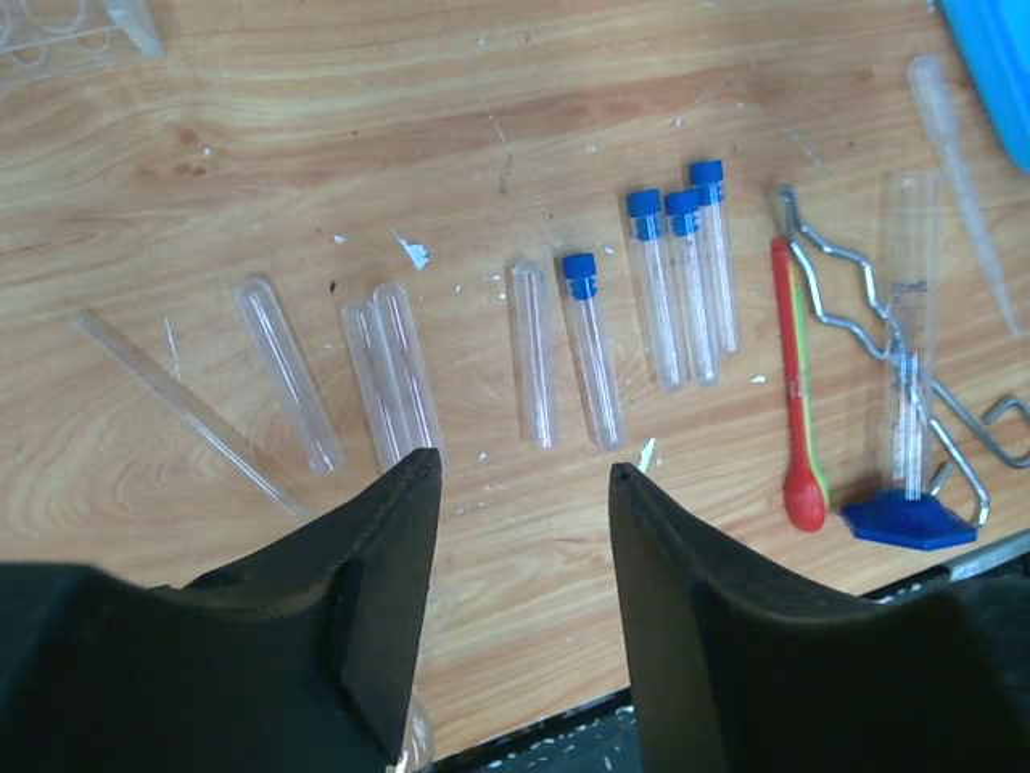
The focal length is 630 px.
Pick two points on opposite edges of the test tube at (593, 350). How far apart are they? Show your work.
Real size: about 8.6 cm
Endpoints: (576, 254), (611, 447)
Size in pixels = sqrt((611 - 576)^2 + (447 - 254)^2) = 196 px
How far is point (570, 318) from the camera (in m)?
0.26
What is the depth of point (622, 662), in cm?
30.7
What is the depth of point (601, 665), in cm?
30.4
